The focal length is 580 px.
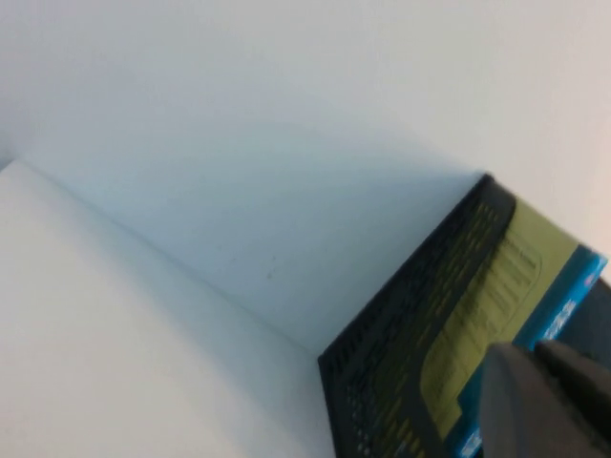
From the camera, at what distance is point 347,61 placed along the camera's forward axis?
55.1 centimetres

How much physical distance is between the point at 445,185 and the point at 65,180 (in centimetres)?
39.1

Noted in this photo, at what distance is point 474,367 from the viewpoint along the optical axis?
47.1 centimetres

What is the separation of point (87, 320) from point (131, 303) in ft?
0.208

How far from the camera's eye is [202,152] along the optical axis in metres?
0.587

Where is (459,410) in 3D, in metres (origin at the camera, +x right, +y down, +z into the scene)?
(0.123, 0.133, 0.457)

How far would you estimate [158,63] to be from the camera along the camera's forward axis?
54.3cm

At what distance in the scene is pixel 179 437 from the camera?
1.364 feet

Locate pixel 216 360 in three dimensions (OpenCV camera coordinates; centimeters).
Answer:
(-7.9, 10.9, 53.6)

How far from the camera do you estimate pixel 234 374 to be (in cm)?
54.4

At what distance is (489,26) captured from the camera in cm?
54.7

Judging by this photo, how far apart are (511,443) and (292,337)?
630 millimetres

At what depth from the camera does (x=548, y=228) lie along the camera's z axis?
488 mm

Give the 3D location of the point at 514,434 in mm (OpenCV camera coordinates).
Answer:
(32, 29, 88)

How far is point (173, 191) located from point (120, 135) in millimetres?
75

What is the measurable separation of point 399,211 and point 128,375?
346 mm

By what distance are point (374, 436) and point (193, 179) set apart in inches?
12.10

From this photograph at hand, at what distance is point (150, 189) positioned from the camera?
1.954ft
